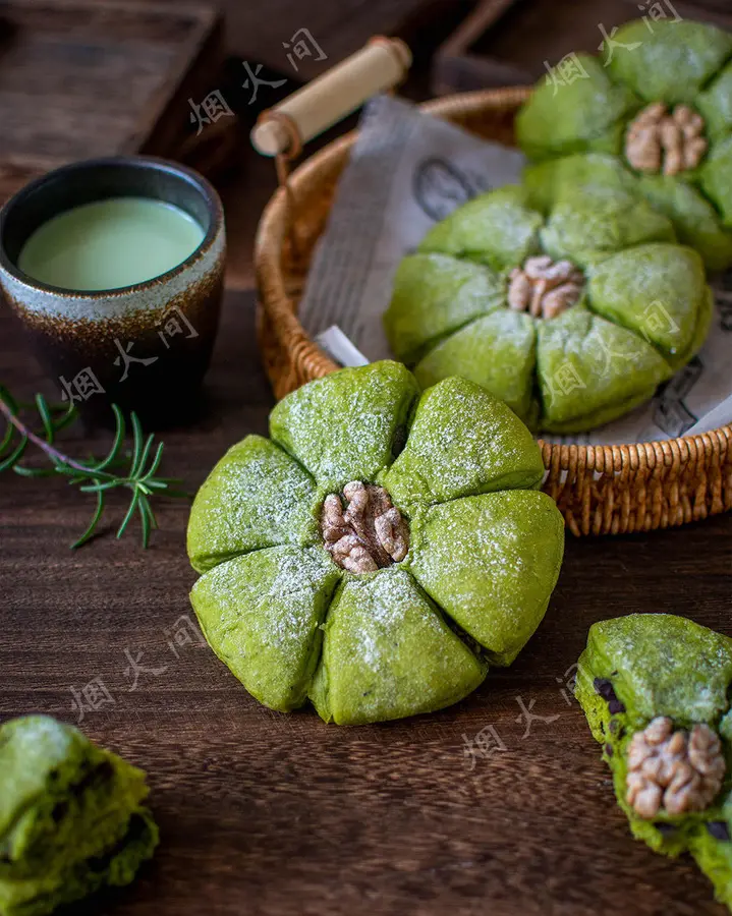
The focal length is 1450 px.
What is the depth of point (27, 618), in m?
0.46
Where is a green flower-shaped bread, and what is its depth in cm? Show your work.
Location: (375, 548)
Edge pixels: (210, 639), (540, 456)
Apparent size = sqrt((540 - 210)^2 + (639 - 456)^2) = 377 px
Real size ≈ 11.0 cm
Distance = focal length * real size / apparent size = 1450 * 11.0 / 377 = 42.3 cm
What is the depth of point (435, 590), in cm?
41.3
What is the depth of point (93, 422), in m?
0.51
